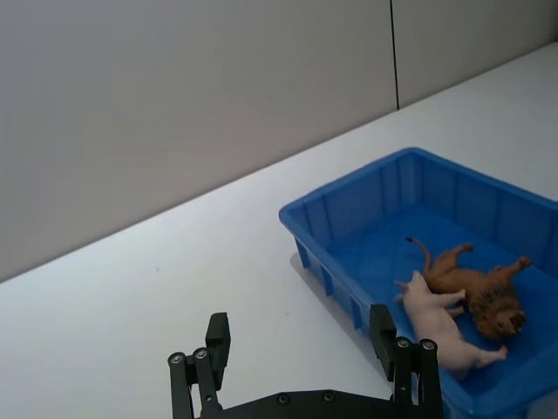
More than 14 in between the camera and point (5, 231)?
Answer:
Yes
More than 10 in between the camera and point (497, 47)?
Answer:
Yes
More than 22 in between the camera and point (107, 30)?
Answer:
No
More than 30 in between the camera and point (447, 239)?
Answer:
No
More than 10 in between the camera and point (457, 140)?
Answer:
Yes
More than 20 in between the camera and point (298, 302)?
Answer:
No
